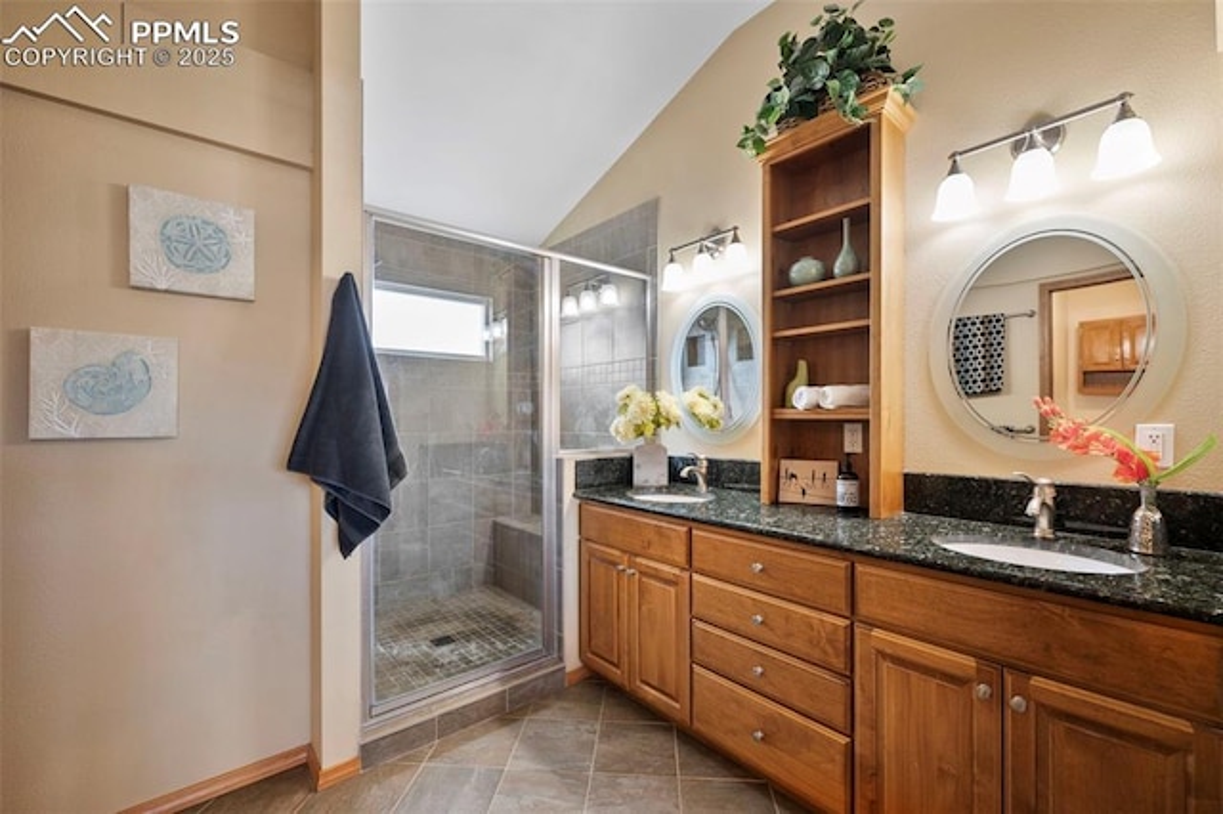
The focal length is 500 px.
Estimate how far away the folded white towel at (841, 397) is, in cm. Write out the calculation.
Endpoints: (818, 398), (870, 394)
Physical size ≈ 20.2 cm
Apparent size = √((870 - 818)² + (398 - 394)²) = 52 px
Distance = focal length · physical size / apparent size = 500 · 20.2 / 52 = 194.2 cm
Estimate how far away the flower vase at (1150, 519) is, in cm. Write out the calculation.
Endpoints: (1148, 482), (1147, 556)
Physical size ≈ 19.2 cm
Apparent size = √((1148 - 1147)² + (556 - 482)²) = 74 px
Distance = focal length · physical size / apparent size = 500 · 19.2 / 74 = 129.7 cm
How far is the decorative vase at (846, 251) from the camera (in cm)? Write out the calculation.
Endpoints: (849, 217), (837, 278)
Physical size ≈ 24.3 cm
Apparent size = √((849 - 837)² + (278 - 217)²) = 62 px
Distance = focal length · physical size / apparent size = 500 · 24.3 / 62 = 196.0 cm
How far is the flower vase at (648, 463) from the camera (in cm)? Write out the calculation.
Endpoints: (650, 439), (650, 489)
Physical size ≈ 26.0 cm
Apparent size = 489 - 439 = 50 px
Distance = focal length · physical size / apparent size = 500 · 26.0 / 50 = 260.0 cm
